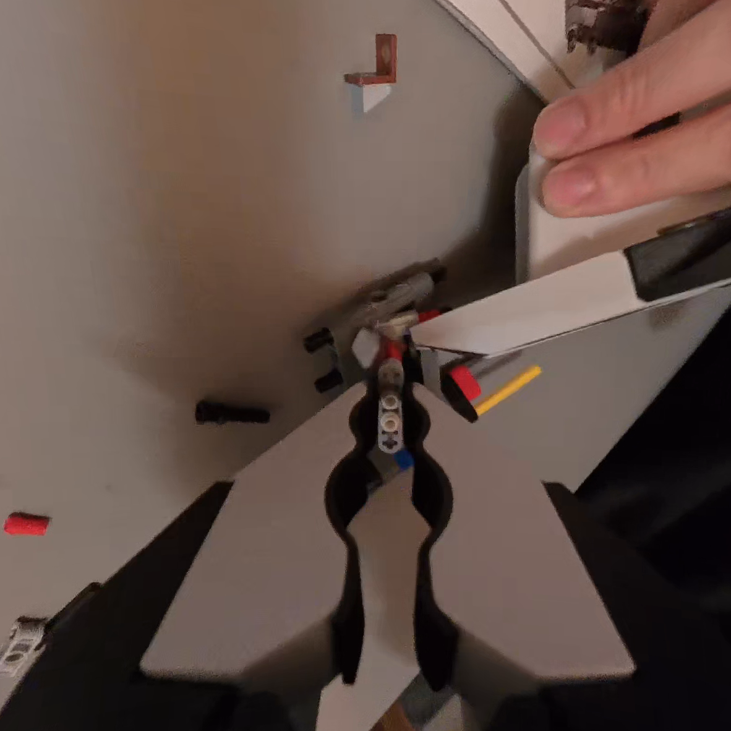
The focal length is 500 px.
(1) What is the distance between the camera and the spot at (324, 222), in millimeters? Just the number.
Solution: 158
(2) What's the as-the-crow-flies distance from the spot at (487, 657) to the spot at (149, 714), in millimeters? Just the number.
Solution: 43
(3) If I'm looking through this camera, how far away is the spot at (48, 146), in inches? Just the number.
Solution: 4.8
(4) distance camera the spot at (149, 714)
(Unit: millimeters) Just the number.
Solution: 55
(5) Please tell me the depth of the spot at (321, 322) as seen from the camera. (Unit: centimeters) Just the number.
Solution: 17.3
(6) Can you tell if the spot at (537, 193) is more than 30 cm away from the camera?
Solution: No.
